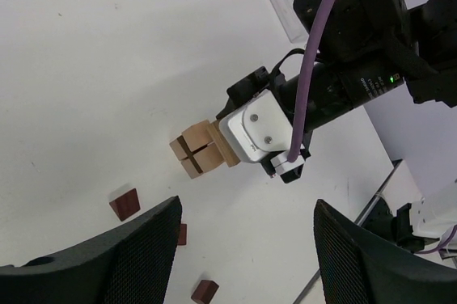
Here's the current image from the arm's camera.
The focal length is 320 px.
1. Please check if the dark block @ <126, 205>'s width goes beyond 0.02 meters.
Yes
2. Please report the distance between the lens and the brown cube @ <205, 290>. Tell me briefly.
Estimated at 0.420 meters.
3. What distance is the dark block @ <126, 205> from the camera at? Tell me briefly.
0.393 meters, roughly.
